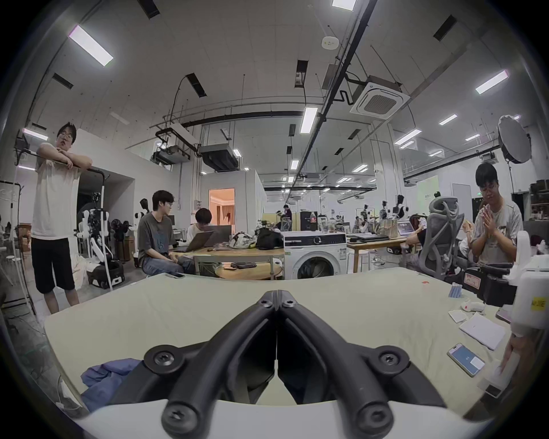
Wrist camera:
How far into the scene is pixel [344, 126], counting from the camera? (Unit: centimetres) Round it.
610
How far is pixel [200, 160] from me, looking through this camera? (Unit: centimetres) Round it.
608
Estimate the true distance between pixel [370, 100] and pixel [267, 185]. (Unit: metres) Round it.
6.92
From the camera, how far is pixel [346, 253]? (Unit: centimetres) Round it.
141
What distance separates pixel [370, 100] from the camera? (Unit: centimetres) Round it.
225
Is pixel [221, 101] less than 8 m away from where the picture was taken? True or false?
true
